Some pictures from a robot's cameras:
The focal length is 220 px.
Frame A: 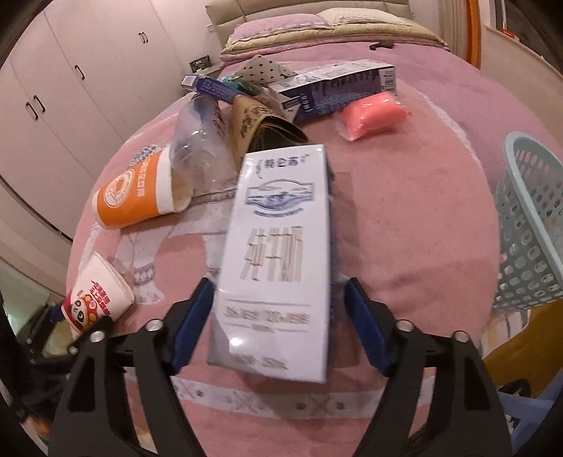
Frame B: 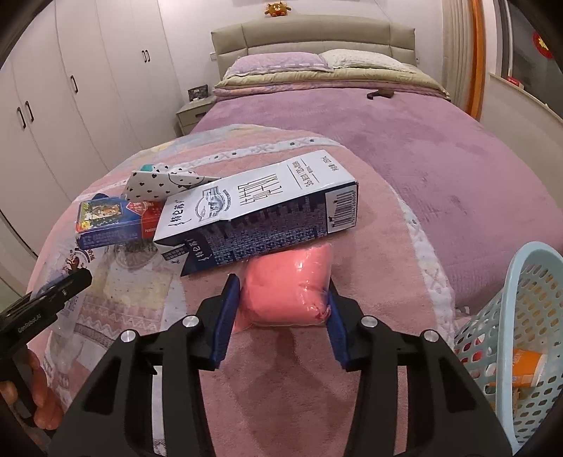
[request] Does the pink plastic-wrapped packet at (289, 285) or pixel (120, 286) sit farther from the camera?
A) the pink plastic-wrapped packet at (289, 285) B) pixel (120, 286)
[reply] B
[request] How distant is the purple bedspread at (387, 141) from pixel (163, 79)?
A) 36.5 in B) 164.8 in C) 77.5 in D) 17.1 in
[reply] C
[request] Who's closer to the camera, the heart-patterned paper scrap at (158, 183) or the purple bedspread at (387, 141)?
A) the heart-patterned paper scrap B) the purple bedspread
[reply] A
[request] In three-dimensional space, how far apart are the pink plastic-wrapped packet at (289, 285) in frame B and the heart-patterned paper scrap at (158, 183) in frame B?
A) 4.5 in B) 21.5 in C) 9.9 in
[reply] A
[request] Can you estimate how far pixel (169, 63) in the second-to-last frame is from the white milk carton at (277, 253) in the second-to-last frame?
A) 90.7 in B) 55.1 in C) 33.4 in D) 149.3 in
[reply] A
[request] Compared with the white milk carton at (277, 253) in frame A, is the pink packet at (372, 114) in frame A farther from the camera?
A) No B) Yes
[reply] B
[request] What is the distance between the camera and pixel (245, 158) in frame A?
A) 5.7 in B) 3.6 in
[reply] A
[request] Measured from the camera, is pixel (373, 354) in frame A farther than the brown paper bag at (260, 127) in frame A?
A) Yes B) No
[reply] B
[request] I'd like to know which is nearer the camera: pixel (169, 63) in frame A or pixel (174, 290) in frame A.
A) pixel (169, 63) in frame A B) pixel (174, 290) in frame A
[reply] B
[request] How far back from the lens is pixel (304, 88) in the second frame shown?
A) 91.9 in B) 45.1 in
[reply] B
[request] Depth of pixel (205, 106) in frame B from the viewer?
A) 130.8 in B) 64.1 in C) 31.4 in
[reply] B
